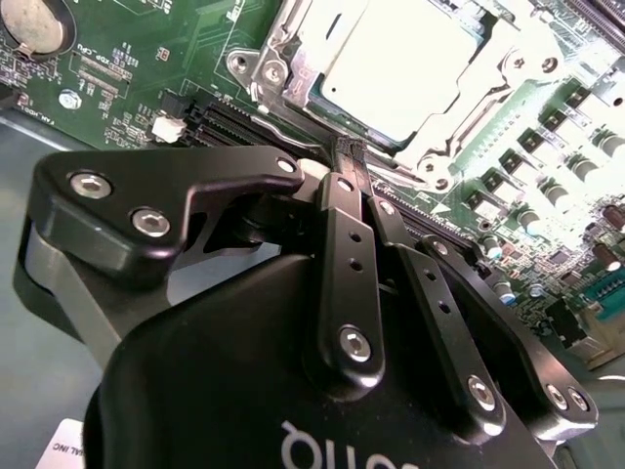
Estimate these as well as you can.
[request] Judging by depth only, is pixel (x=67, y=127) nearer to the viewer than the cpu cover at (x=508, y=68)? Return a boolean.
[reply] False
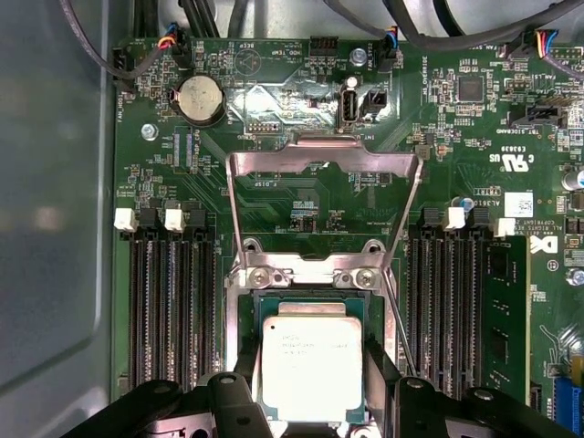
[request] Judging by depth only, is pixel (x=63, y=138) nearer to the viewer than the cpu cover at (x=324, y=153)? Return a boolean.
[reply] True
